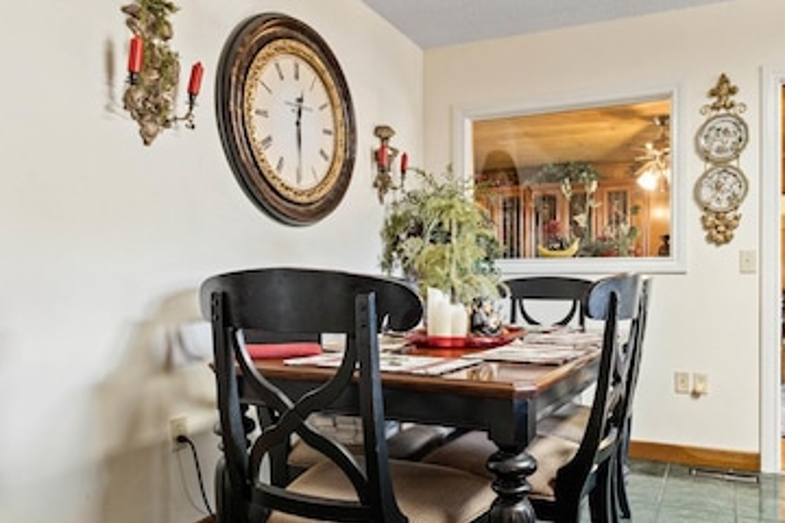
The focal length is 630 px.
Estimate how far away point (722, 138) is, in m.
3.293
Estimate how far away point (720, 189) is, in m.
3.290
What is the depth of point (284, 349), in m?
1.877
